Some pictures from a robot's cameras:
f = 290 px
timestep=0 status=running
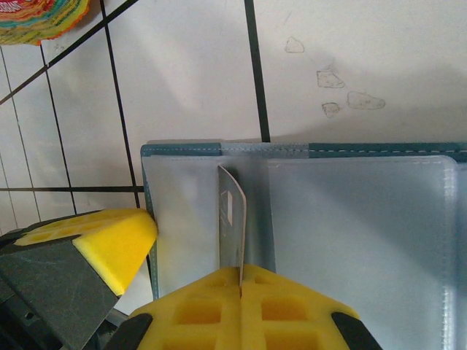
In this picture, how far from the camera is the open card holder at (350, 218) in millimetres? 93
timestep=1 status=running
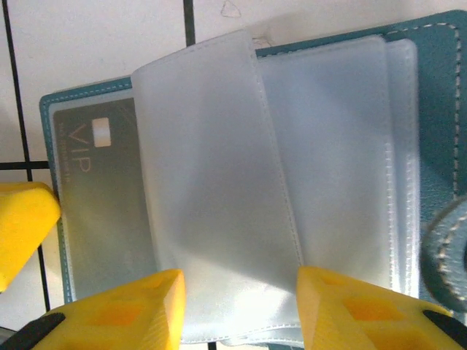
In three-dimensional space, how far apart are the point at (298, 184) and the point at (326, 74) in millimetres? 32
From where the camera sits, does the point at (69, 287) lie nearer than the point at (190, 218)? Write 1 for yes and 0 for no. 0
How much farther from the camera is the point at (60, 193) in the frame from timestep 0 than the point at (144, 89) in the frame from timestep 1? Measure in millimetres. 166
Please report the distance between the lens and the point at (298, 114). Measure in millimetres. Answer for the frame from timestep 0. 102
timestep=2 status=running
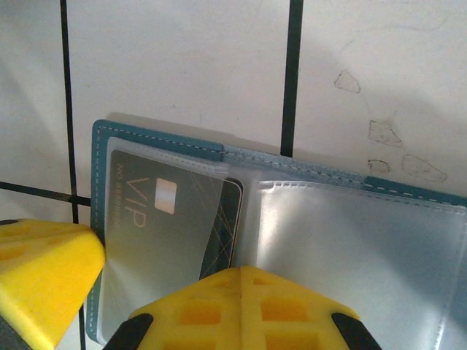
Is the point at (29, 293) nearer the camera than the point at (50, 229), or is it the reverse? point at (29, 293)
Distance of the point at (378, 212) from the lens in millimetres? 79
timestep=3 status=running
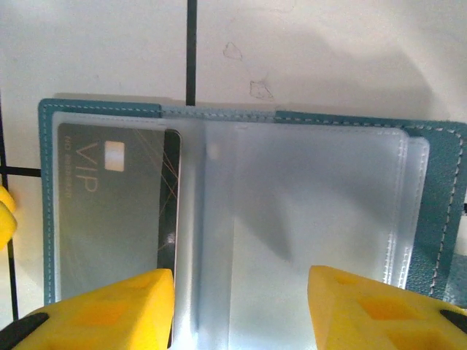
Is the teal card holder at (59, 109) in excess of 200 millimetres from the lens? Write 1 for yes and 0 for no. 0
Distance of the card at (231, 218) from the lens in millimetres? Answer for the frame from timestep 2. 91
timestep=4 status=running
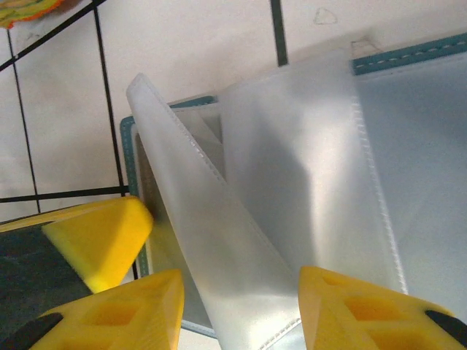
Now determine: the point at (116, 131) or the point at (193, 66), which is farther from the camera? point at (116, 131)
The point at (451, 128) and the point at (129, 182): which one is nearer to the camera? point at (451, 128)
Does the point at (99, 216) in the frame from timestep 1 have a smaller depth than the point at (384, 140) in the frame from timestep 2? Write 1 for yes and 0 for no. 0
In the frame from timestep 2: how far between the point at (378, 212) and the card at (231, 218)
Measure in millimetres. 42
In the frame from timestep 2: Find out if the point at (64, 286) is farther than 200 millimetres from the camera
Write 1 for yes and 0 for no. 0
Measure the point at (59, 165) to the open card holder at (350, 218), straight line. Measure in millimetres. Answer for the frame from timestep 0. 245
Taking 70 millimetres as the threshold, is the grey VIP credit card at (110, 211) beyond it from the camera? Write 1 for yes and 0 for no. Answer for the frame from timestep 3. 1
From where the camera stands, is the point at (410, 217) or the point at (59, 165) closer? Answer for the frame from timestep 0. point at (410, 217)
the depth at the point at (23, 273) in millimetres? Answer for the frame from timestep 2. 88
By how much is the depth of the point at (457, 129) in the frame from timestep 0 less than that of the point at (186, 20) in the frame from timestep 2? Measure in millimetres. 24
